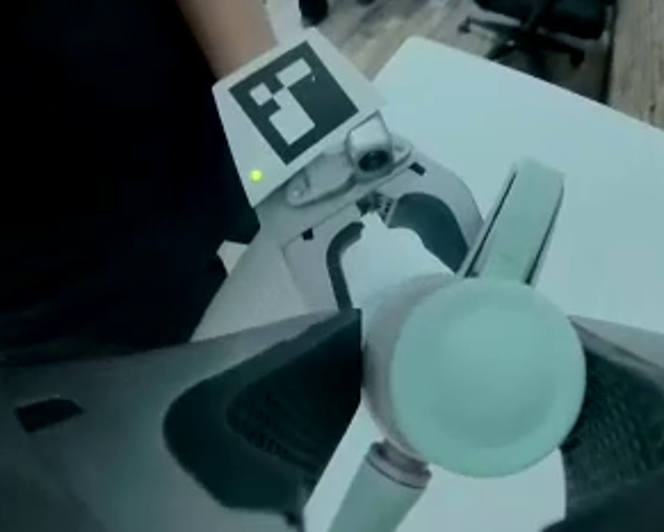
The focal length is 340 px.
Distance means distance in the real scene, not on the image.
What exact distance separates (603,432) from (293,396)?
0.069m

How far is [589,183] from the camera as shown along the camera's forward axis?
14.61 inches

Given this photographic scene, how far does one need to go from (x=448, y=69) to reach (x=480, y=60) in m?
0.064

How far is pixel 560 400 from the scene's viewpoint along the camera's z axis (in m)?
0.066

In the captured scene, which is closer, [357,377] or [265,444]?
[265,444]

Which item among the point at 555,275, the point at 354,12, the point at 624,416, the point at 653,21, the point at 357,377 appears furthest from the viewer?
the point at 354,12

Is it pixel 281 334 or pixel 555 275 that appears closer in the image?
pixel 281 334

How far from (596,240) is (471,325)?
1.356ft

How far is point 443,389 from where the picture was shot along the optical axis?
0.236ft

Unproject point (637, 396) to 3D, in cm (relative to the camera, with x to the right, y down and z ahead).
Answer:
(5.3, 3.0, 5.0)

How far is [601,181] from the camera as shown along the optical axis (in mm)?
368

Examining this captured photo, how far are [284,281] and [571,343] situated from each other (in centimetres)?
38.0

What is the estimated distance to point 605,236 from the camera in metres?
0.353

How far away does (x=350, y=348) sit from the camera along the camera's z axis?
0.337ft

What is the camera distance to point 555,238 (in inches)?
14.58

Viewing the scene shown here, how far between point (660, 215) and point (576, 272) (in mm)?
169

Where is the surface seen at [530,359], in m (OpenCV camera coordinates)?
(0.040, 0.023, 0.068)

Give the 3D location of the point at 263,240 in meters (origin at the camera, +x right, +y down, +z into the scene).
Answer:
(-0.085, -0.029, 0.451)

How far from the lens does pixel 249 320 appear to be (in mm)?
428

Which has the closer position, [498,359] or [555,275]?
[498,359]

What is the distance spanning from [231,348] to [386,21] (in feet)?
6.491

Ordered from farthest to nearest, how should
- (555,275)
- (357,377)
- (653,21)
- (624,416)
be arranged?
1. (653,21)
2. (555,275)
3. (357,377)
4. (624,416)

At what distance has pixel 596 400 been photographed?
0.213ft
